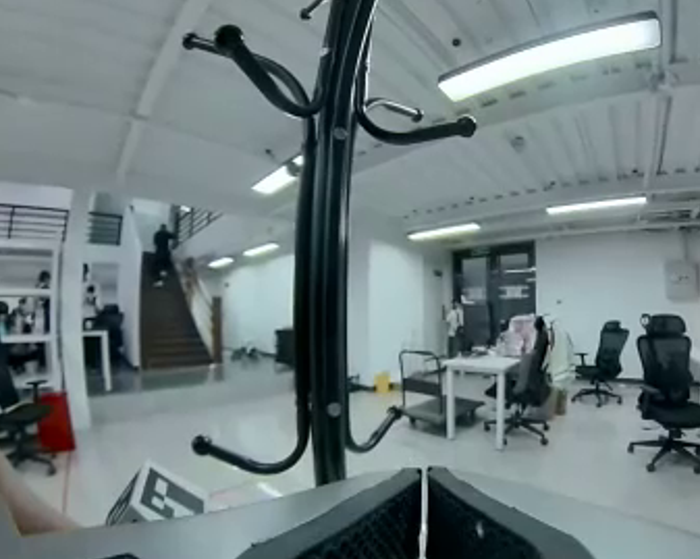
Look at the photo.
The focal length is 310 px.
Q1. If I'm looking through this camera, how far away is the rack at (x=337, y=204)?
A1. 273 millimetres

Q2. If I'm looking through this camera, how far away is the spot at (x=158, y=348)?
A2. 5349 millimetres

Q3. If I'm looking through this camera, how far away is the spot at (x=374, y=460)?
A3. 2379 millimetres

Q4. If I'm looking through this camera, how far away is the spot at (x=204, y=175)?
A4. 3766 millimetres

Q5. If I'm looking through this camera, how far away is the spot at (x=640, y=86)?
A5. 1368 millimetres

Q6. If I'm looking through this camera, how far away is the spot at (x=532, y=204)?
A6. 3721 millimetres

